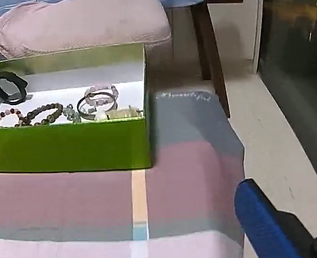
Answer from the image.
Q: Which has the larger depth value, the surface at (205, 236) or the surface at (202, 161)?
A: the surface at (202, 161)
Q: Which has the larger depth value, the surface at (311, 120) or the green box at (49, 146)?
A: the surface at (311, 120)
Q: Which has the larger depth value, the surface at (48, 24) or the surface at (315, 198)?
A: the surface at (315, 198)
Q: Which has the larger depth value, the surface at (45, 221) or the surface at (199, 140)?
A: the surface at (199, 140)
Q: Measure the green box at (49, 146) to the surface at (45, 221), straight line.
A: 8.4 centimeters
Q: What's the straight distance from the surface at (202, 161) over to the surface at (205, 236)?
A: 9.9 centimeters
